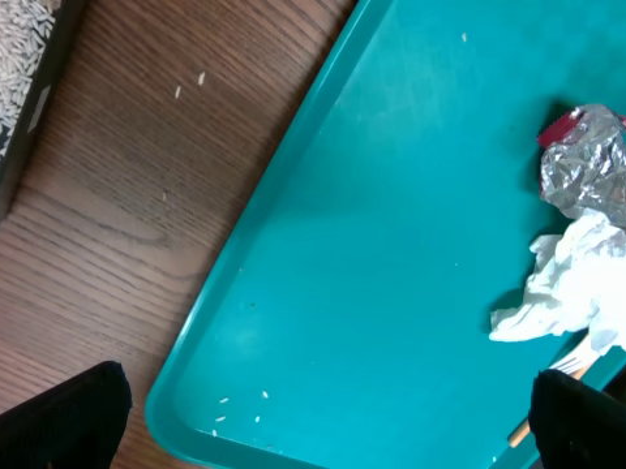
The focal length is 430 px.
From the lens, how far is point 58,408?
0.074 metres

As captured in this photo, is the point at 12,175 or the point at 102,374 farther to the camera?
the point at 12,175

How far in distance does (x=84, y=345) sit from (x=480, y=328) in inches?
10.40

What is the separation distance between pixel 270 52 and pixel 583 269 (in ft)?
0.708

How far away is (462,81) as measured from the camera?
0.227 m

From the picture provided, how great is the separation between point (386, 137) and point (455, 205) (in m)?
0.062

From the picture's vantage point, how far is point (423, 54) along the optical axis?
0.219 meters

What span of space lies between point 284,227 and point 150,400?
143mm

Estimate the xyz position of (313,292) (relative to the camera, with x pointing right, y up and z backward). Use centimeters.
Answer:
(0.1, -3.7, -26.9)

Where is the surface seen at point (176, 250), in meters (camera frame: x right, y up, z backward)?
(-0.080, -0.010, -0.253)

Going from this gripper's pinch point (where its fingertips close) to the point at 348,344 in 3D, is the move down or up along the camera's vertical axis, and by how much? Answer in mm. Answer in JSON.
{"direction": "down", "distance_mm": 41}

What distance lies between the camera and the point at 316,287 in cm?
26.8

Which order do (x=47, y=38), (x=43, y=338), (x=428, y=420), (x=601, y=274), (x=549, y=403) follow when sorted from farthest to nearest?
(x=428, y=420), (x=43, y=338), (x=601, y=274), (x=47, y=38), (x=549, y=403)

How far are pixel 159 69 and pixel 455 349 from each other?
0.848 ft

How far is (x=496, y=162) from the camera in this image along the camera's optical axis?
0.246 metres

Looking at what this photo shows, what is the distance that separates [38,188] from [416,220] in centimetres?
21.2

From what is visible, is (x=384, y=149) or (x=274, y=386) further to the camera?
(x=274, y=386)

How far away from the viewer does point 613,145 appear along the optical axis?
20.2 centimetres

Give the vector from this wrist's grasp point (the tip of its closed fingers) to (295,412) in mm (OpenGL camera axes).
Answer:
(-16, -95, -212)

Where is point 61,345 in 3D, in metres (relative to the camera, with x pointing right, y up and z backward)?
(-0.157, -0.070, -0.270)

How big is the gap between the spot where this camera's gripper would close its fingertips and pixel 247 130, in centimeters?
16.6

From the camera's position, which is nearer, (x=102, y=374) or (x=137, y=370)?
(x=102, y=374)

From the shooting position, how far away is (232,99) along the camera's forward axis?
0.222 m

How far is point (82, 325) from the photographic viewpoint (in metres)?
0.266

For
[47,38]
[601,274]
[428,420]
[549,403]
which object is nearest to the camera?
[549,403]

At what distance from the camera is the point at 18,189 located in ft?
0.755

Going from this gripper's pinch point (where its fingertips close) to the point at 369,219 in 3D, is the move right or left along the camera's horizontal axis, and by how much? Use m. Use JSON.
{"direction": "right", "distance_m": 0.031}
